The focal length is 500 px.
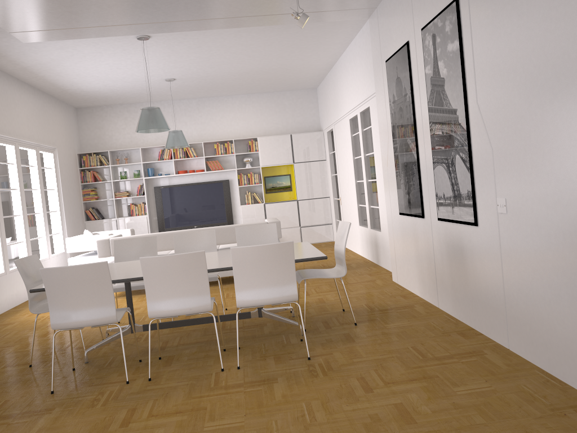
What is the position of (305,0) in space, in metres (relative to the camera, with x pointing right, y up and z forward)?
(0.19, 2.23, 5.44)

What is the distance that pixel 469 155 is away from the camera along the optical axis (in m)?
3.92

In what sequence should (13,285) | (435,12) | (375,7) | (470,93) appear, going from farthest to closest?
(13,285) > (375,7) > (435,12) > (470,93)

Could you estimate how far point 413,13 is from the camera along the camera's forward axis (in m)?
4.77

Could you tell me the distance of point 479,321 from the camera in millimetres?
4056

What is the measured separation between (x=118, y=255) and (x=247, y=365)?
8.02 ft

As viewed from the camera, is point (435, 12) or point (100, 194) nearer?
point (435, 12)

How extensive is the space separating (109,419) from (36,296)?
192 centimetres

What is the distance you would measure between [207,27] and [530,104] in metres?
4.11

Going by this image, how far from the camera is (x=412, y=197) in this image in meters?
5.30

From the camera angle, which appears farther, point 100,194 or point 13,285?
point 100,194

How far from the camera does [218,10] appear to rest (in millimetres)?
5469

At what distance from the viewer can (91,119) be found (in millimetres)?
11026

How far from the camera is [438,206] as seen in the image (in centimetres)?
462

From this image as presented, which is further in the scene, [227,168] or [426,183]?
[227,168]

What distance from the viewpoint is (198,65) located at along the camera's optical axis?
840cm

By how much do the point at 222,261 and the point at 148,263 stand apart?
960 millimetres

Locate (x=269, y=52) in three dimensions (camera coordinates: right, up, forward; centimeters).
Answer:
(-30, 246, 801)

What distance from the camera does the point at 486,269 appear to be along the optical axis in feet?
12.6

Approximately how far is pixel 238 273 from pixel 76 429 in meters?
1.44

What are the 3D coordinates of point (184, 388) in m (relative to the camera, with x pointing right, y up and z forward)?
(-0.73, -1.28, 3.49)

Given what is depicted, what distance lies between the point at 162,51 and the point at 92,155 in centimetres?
426

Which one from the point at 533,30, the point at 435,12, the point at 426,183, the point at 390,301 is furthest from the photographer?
the point at 390,301
